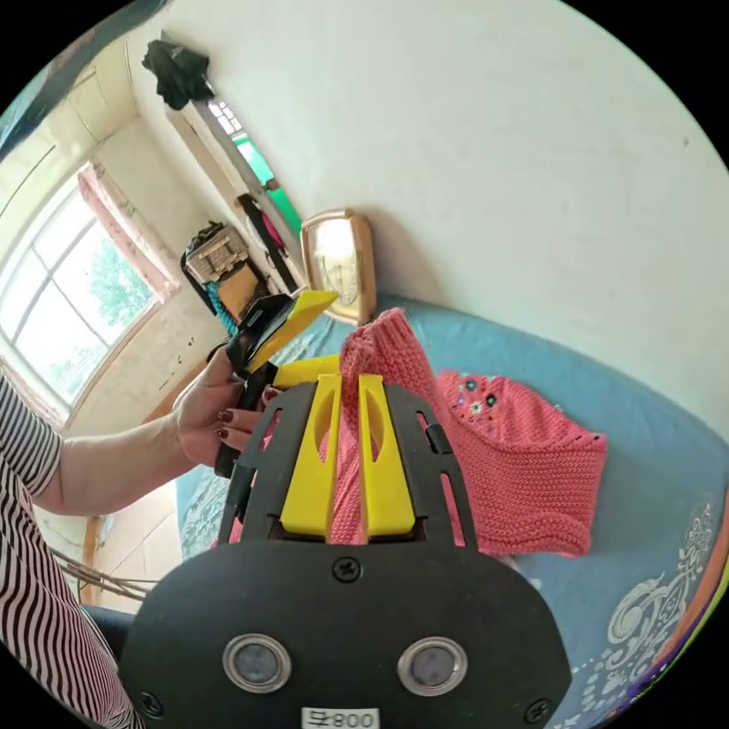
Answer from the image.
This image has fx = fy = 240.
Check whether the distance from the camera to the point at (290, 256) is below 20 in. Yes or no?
No
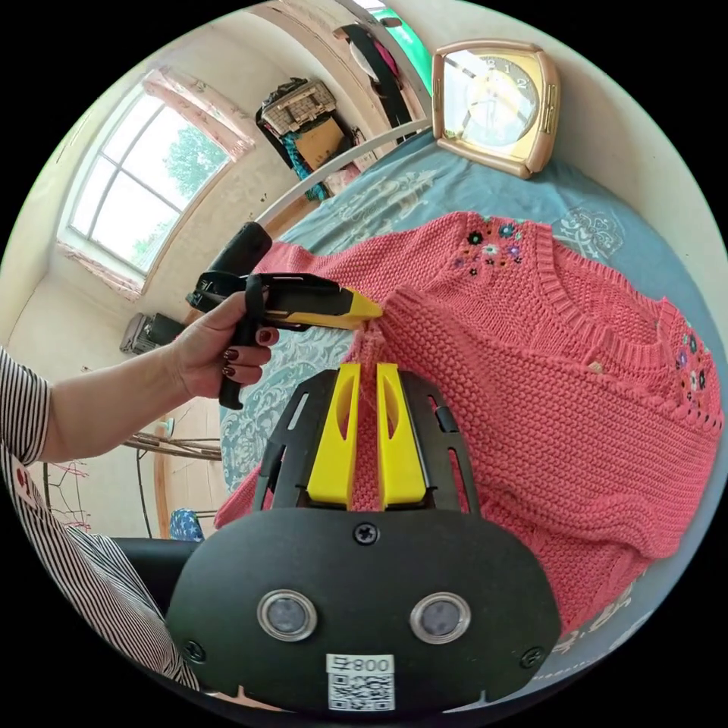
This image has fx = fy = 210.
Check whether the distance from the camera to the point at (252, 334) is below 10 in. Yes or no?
Yes
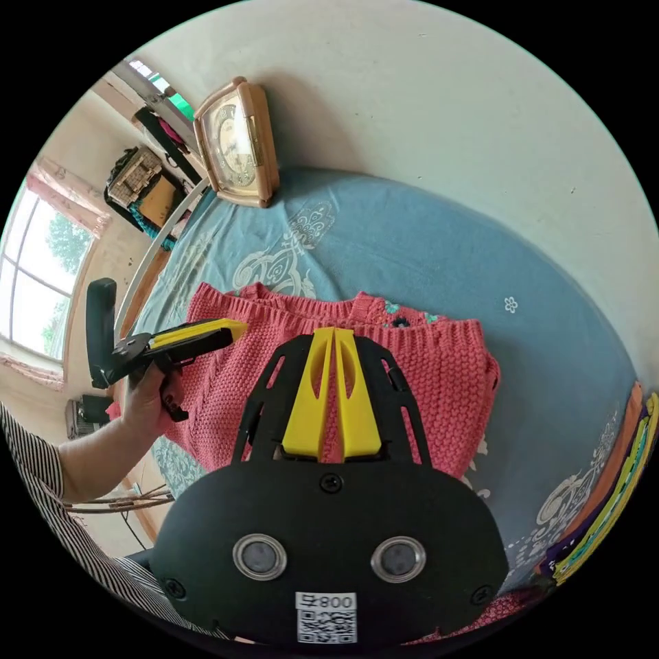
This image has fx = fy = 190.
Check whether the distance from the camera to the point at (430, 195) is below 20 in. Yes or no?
Yes
